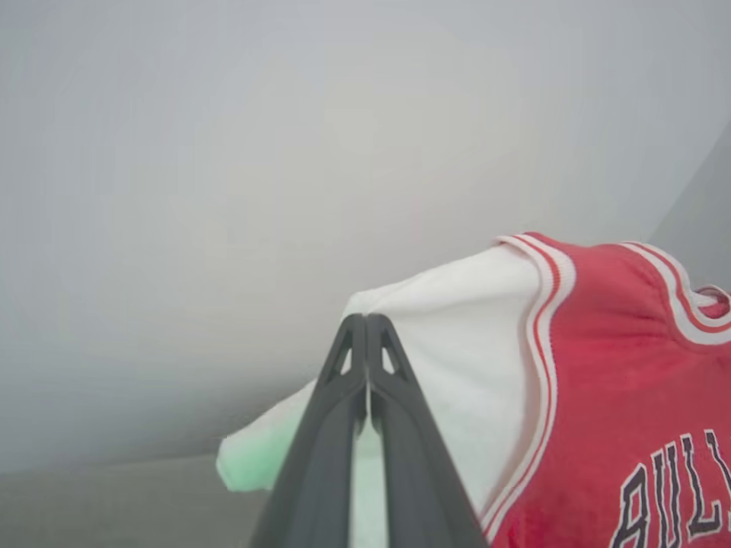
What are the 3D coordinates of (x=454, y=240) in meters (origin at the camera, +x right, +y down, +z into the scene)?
(0.102, -0.039, 0.434)

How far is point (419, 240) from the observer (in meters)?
0.417

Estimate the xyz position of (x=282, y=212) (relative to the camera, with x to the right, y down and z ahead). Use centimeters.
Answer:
(-7.8, -5.8, 35.3)

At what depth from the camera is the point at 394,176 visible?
1.202ft

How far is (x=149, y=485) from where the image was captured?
27.6 cm

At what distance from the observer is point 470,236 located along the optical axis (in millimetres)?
440

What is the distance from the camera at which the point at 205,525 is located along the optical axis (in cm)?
26.1

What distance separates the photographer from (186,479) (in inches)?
11.25

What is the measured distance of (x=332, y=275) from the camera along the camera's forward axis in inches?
16.33

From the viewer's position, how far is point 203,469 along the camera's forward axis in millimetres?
297

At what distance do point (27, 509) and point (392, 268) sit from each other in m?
0.355

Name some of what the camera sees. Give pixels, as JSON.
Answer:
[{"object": "red shirt", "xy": [632, 365]}, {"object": "white sleeve", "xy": [464, 343]}, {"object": "pale wall", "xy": [190, 191]}]
